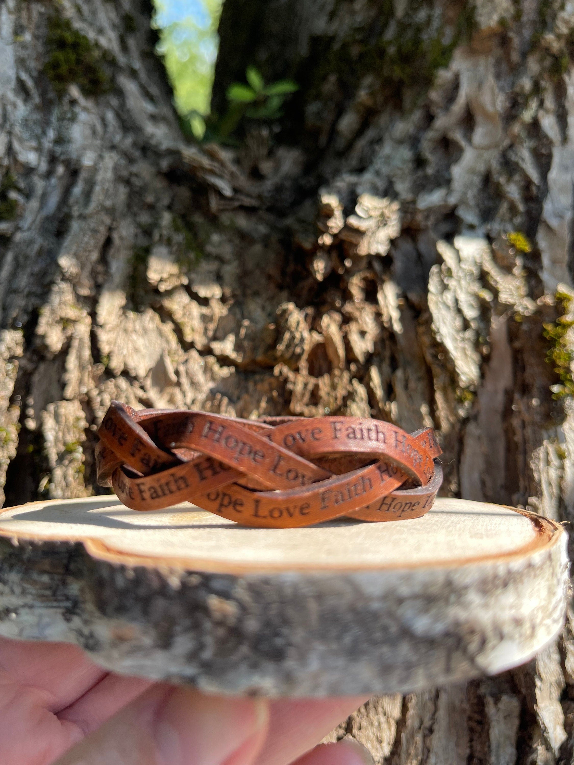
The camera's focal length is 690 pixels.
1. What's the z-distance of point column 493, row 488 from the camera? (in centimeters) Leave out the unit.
19.5
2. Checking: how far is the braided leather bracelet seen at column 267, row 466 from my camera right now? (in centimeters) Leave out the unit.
13.2
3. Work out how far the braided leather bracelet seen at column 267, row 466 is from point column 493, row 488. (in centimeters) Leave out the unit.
9.0
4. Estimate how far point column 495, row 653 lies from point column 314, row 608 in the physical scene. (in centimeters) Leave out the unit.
3.0
